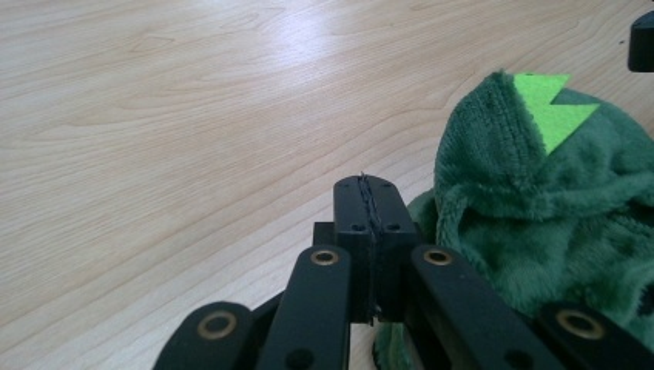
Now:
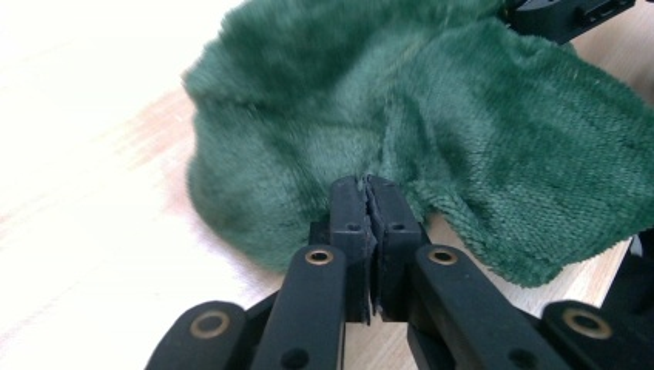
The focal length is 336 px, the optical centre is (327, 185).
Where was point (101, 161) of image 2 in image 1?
hidden
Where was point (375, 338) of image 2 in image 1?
out of view
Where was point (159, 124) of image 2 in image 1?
hidden
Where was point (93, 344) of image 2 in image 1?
out of view
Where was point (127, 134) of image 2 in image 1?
hidden
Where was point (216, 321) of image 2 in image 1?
on the gripper
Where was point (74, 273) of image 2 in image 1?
out of view
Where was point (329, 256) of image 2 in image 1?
on the gripper
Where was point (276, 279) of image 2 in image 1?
out of view
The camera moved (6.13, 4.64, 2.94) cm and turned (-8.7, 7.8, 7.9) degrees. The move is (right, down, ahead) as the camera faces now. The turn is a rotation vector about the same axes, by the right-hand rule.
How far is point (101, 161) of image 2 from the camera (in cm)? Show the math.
Match in image 1: hidden, so can't triangulate
Depth: about 13.9 cm
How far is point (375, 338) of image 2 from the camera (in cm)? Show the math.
Match in image 1: out of view, so can't triangulate
Depth: about 12.9 cm
